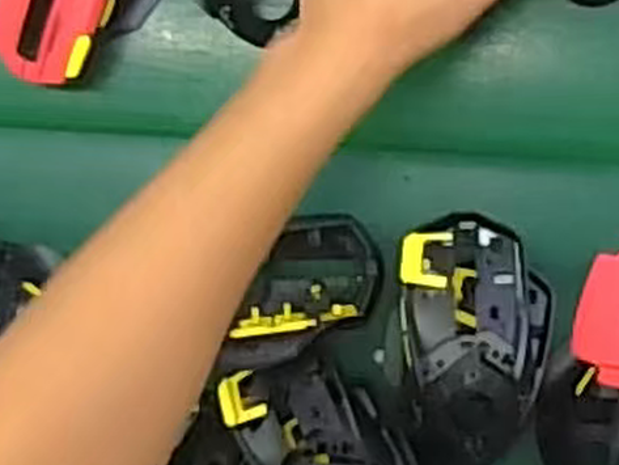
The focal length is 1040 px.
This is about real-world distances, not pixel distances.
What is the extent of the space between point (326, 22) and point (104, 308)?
144 mm

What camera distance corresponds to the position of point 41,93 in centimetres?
57.4

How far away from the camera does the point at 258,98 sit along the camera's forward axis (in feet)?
1.324

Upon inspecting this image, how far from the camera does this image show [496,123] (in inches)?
22.78

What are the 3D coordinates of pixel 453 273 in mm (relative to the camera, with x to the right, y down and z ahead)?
(73, 21, 527)

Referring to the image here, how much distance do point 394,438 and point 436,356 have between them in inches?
2.49

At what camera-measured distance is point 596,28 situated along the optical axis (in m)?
0.550

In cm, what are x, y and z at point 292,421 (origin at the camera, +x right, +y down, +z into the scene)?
(-0.9, 9.8, 54.6)

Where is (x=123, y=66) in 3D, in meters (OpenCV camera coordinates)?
(-0.103, -0.092, 0.577)

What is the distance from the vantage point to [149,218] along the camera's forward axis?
0.380 meters

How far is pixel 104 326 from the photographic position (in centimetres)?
36.3

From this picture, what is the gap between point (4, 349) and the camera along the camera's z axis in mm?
361

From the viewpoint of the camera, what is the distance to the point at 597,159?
1.918ft

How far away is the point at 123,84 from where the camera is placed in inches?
22.73

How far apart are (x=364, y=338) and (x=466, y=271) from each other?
0.070m
